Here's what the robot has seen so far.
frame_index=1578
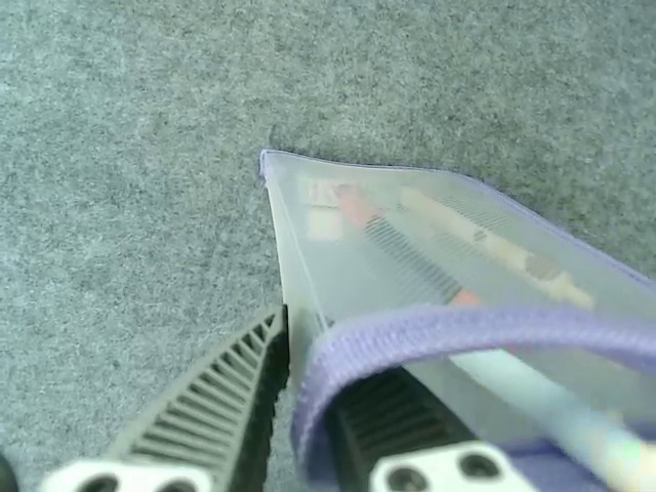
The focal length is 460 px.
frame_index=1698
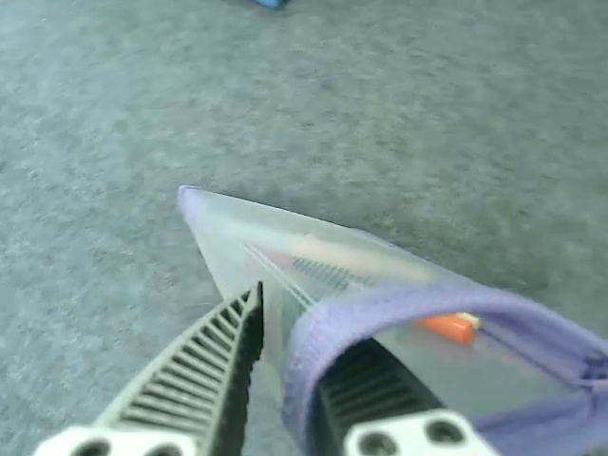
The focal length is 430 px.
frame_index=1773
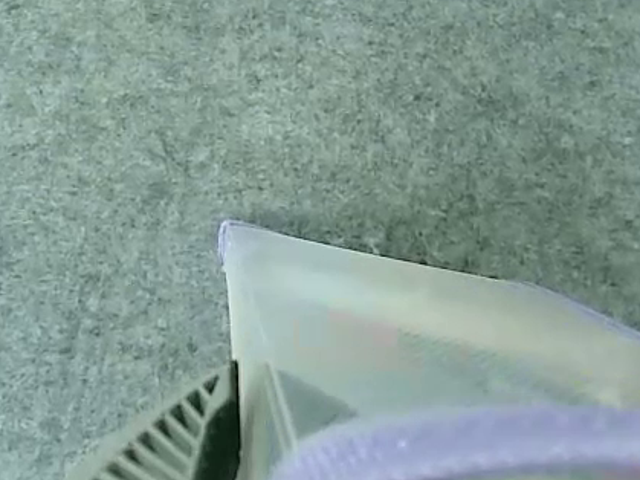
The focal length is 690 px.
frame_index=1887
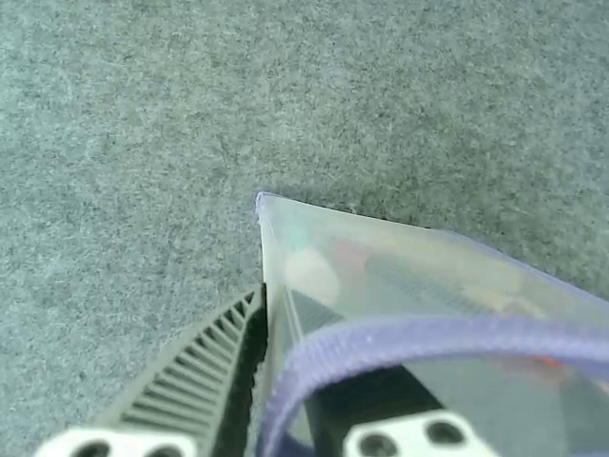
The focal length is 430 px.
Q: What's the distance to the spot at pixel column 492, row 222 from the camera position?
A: 296 millimetres
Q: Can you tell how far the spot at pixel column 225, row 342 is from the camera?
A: 106 millimetres
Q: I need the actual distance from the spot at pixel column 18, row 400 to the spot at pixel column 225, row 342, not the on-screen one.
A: 226 millimetres
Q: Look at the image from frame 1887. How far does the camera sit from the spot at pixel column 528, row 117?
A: 307 millimetres
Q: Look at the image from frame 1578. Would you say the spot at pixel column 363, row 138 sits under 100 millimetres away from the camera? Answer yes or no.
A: no
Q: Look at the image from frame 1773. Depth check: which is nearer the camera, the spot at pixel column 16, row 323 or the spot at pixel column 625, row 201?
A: the spot at pixel column 16, row 323
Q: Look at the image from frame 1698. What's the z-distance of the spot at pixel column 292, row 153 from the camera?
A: 312 millimetres
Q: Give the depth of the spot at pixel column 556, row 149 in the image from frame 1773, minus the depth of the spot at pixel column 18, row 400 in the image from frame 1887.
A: 51 millimetres
